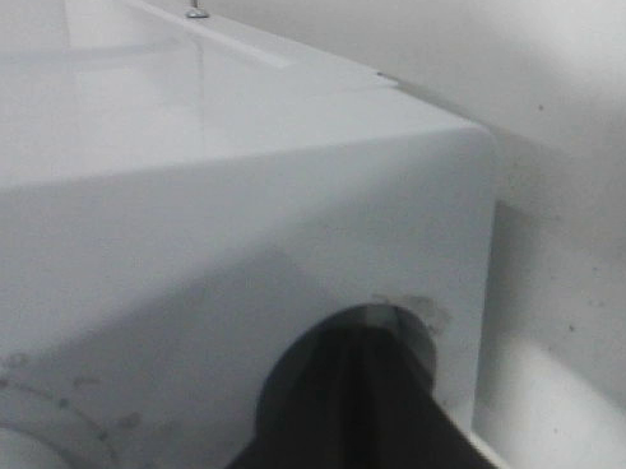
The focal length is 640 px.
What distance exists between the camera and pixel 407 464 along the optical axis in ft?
0.25

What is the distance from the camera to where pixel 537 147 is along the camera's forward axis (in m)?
0.12

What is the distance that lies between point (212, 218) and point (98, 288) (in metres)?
0.02

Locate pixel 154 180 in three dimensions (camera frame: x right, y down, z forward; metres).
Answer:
(-0.020, -0.007, 0.082)

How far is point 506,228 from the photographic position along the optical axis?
0.13 meters

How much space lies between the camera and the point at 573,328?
121mm

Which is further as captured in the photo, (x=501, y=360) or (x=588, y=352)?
(x=501, y=360)

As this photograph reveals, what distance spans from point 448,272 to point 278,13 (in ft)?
0.49

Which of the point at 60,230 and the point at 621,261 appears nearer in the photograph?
the point at 60,230

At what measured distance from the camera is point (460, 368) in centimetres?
12.0

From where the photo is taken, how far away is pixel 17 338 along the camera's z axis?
0.267ft

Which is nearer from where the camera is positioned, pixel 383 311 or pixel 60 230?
pixel 60 230

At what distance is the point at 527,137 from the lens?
12.3cm

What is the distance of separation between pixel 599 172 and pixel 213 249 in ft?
0.22

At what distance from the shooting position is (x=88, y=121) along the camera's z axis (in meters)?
0.10

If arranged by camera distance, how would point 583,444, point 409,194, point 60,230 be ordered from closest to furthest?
point 60,230, point 409,194, point 583,444

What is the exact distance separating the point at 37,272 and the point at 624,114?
0.09 m

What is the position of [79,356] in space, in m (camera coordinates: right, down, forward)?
(-0.030, 0.016, 0.086)

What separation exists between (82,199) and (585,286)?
87 millimetres

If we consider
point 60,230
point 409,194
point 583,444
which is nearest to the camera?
point 60,230

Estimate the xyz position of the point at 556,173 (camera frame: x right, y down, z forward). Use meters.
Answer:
(0.046, -0.011, 0.118)

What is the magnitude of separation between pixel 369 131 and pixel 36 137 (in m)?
0.05

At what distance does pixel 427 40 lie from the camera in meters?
0.15
